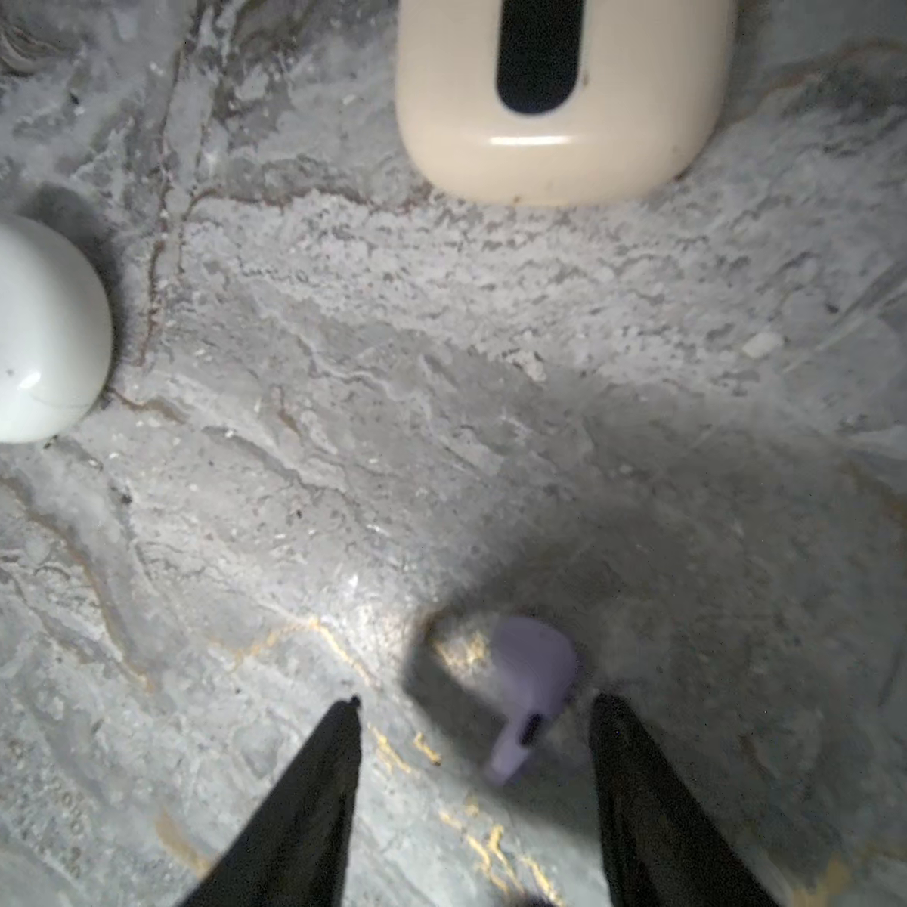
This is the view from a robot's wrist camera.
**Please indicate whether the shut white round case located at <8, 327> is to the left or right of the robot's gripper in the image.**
Left

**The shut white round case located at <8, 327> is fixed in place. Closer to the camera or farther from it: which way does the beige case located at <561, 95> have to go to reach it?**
Farther

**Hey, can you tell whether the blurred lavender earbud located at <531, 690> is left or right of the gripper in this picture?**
Right

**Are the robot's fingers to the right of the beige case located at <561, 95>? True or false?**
False

